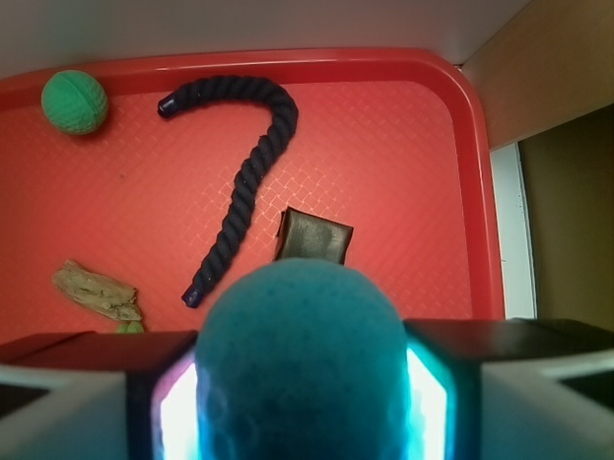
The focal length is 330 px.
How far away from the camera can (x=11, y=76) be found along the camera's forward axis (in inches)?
7.50

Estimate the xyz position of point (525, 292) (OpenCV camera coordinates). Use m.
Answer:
(0.171, 0.048, 0.252)

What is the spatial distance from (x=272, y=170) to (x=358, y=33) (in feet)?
0.352

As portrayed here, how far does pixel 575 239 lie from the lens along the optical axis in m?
0.227

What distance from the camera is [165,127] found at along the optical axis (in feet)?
0.713

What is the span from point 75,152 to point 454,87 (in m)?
0.274

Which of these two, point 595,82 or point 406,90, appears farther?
point 406,90

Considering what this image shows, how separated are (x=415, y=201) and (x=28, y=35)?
27.2 centimetres

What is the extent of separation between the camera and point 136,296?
0.681 ft

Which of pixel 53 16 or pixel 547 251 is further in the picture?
pixel 547 251

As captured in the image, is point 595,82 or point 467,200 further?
point 467,200

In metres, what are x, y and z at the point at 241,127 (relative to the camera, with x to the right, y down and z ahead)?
(-0.045, -0.072, 0.225)

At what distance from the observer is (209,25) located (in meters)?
0.189

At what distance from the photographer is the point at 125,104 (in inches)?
8.42

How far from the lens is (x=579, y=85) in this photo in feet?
0.543

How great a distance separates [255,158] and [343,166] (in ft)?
0.207

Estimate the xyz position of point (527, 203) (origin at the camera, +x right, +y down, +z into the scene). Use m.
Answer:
(0.174, -0.021, 0.254)

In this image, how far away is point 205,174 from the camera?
8.67 inches

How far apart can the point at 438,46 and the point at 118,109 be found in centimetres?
23.1

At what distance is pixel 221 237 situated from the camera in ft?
0.696

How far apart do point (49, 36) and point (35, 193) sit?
10.1cm
